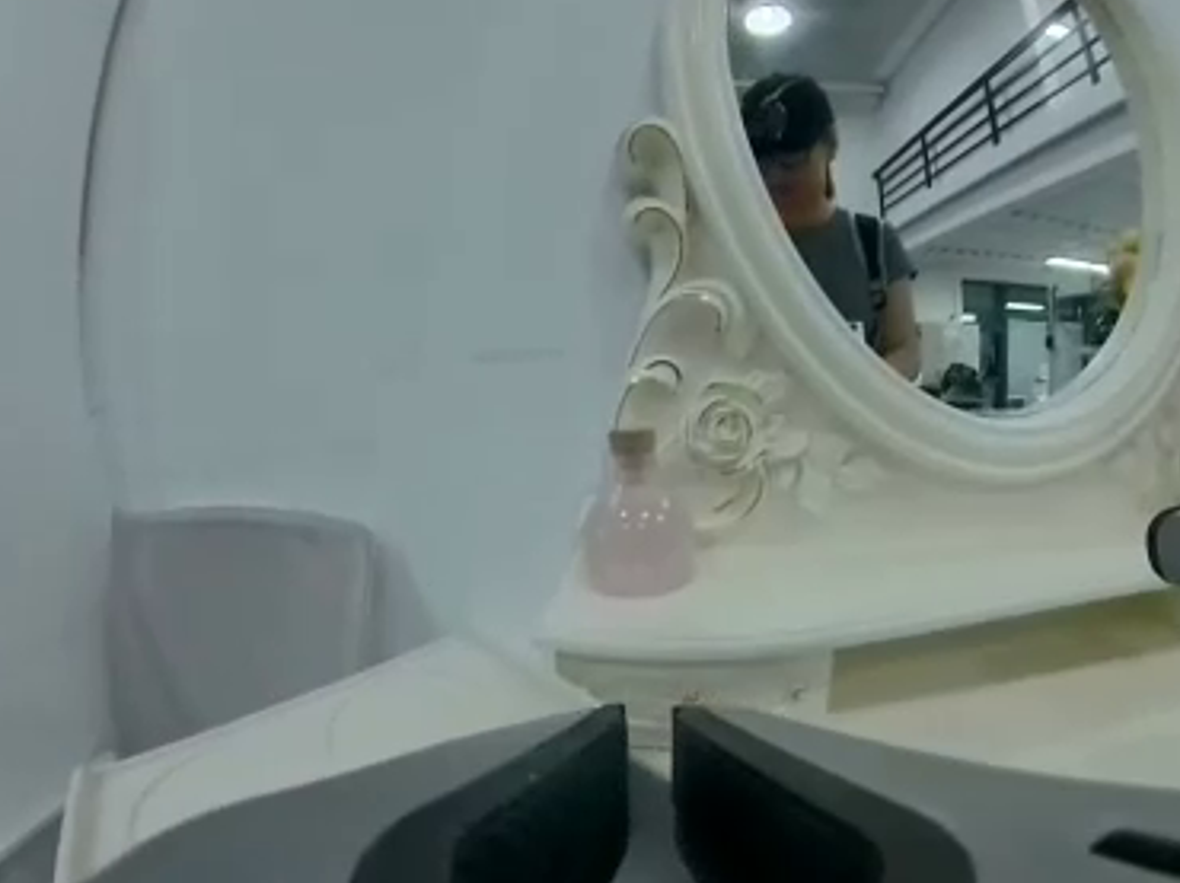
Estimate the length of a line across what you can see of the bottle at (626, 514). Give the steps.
Real span ≈ 6.5 cm
Edge pixels: (588, 514), (687, 514)
Span in the image = 687 − 588 = 99 px
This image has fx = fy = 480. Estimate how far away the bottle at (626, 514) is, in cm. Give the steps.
Distance = focal length × real span ÷ span in the image = 480 × 6.5 ÷ 99 = 31.5 cm
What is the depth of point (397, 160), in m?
0.367
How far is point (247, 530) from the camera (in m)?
0.428
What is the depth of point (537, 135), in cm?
35.4
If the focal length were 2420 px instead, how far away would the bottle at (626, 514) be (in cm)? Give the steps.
Distance = focal length × real span ÷ span in the image = 2420 × 6.5 ÷ 99 = 158.9 cm
